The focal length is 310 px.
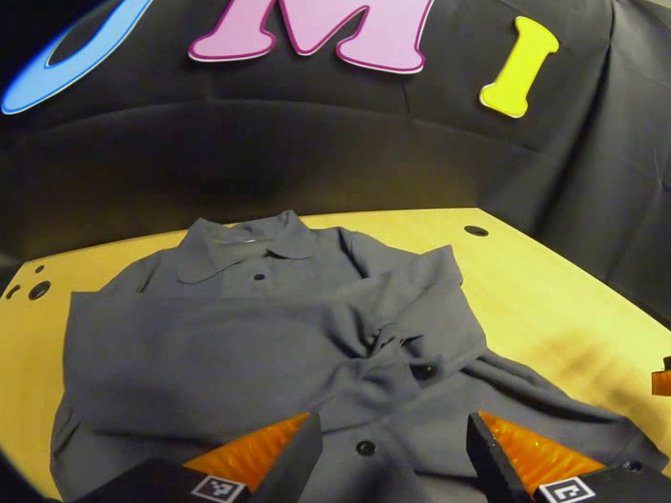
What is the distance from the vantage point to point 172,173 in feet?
1.41

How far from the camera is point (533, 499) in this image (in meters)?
0.04

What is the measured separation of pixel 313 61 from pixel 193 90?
6.85 inches

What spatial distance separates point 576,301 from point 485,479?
426 mm

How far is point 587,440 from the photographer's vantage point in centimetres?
13.8

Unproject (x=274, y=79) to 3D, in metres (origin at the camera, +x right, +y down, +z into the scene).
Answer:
(-0.102, -0.282, 0.372)

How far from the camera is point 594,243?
58.3 cm

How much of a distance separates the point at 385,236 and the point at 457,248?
125mm

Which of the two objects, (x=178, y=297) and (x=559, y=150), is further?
(x=559, y=150)

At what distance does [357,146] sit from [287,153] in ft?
0.40

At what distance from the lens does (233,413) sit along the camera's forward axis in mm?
185

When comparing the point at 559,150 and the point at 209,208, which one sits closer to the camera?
the point at 209,208

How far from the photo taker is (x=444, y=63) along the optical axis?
40.6 centimetres

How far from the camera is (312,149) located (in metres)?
0.48

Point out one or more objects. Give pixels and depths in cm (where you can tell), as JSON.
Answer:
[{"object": "grey collared shirt", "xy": [284, 345]}, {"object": "wooden table", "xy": [578, 316], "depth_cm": 32.3}]

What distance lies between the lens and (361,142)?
1.625ft

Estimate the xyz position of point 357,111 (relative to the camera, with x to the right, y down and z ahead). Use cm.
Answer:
(2.5, -25.8, 44.9)

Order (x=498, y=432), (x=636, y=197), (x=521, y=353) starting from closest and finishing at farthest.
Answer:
1. (x=498, y=432)
2. (x=521, y=353)
3. (x=636, y=197)
